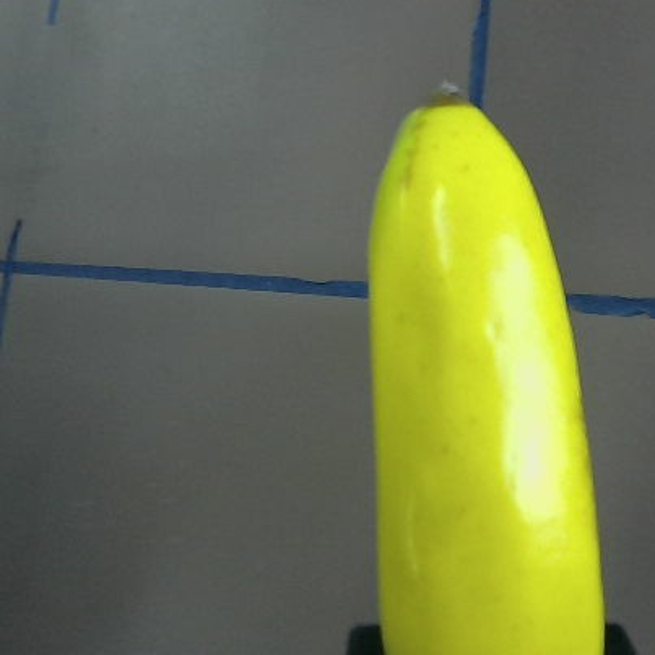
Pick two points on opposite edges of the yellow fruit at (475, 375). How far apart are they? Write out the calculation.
Actual span ≈ 3.5 cm
Opposite edges: (374, 379), (577, 372)
Span in pixels = √((577 - 374)² + (379 - 372)²) = 203 px
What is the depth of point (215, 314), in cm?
49.8
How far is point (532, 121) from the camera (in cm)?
41.4
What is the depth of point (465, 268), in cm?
12.5
